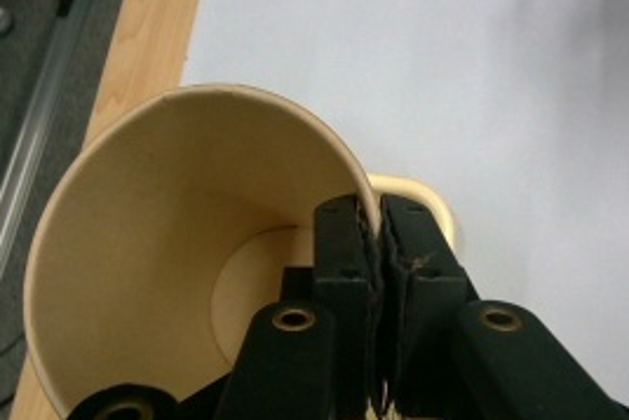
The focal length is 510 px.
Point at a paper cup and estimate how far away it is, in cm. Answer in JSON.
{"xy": [174, 228], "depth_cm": 17.8}
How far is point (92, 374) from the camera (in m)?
0.134
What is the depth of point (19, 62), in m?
1.356
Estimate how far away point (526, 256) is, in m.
0.372
